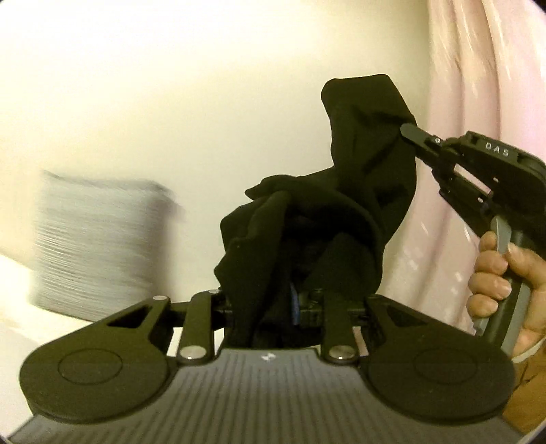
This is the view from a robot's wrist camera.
- What is the distance between the camera and the pale wall at (205, 102)?
- 20.1 inches.
- Find the distance between point (134, 293) and the camera.
- 21.9 inches.
- How far is the grey pillow at (96, 239) from where the picture was taken?
- 19.6 inches.
- How far is point (193, 362) from where the picture was taken?
- 2.4 inches.
- depth of point (253, 90)
- 20.4 inches.
- How far would I have to move to get from point (67, 313) to the pale wall at (205, 102) in a straight line?
- 24.9 inches.
- Quick check: how far is the grey pillow at (96, 239) from point (222, 114)?
- 16.0 inches.
- How far into the scene is point (135, 95), counting from the camera?
- 19.0 inches.
